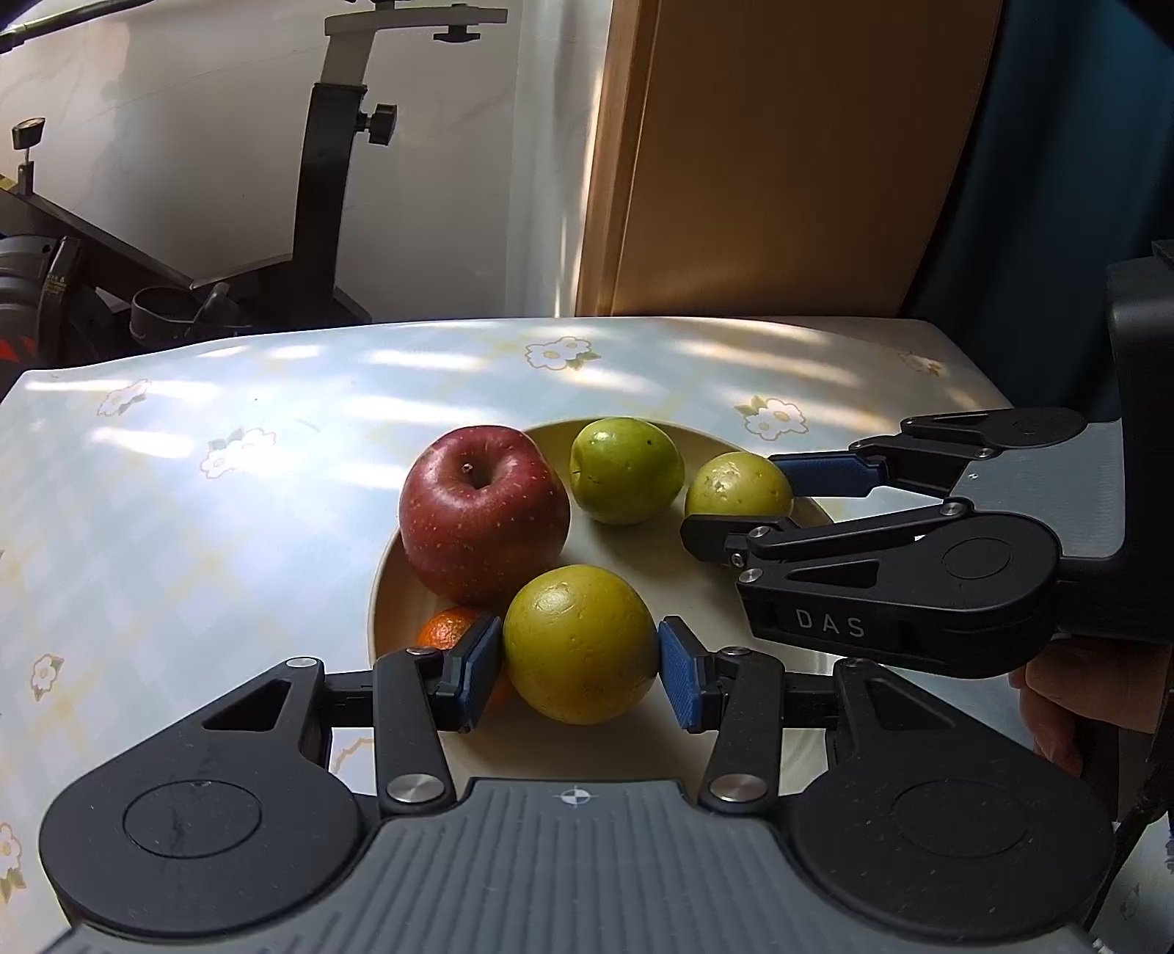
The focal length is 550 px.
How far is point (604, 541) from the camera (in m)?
0.238
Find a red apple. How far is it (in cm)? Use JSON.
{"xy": [485, 514], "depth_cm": 17.2}
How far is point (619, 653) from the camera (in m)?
0.134
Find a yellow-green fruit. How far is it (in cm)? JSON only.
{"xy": [580, 643], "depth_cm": 13.2}
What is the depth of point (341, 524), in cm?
23.4
